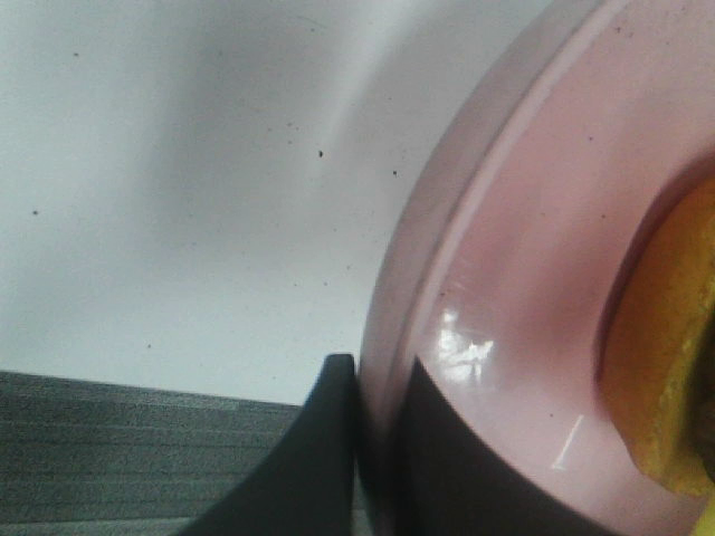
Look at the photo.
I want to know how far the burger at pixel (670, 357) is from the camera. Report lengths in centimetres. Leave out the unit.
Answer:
13.0
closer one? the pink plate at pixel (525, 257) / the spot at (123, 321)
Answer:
pink plate at pixel (525, 257)
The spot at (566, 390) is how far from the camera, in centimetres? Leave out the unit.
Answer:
14.3
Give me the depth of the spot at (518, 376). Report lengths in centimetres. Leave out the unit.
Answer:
13.5
